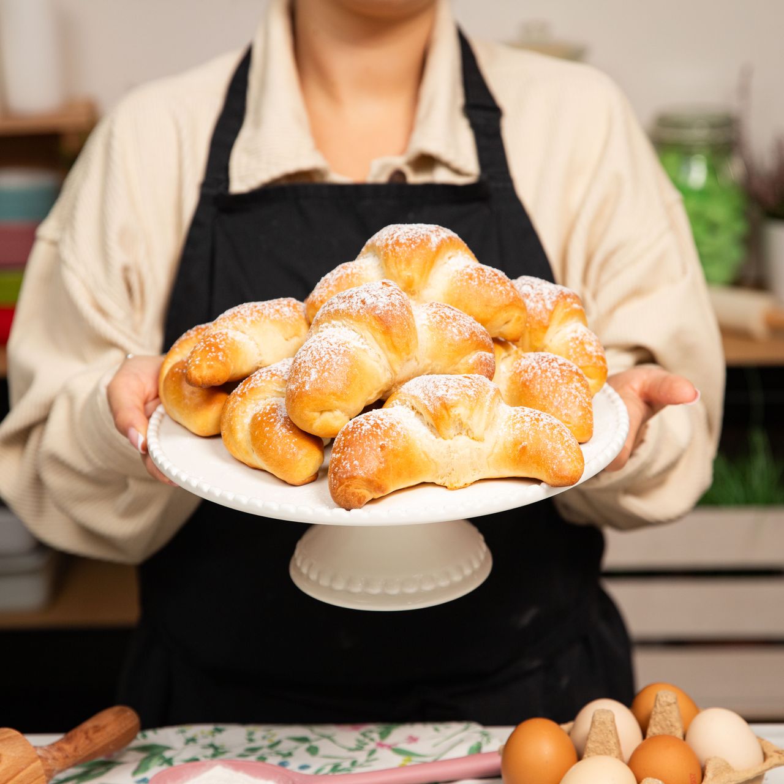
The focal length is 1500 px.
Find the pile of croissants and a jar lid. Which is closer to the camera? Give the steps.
Pile of croissants: at (397, 374), depth ≈ 89.5 cm
Jar lid: at (696, 126), depth ≈ 177.6 cm
Depths: 89.5 < 177.6
Closer to the camera: pile of croissants
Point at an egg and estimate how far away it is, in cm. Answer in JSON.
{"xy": [724, 738], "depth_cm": 90.8}
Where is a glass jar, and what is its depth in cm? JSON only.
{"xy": [708, 184], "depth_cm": 176.8}
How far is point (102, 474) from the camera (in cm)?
114.2
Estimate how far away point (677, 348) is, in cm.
117.0
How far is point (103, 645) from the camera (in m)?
2.10
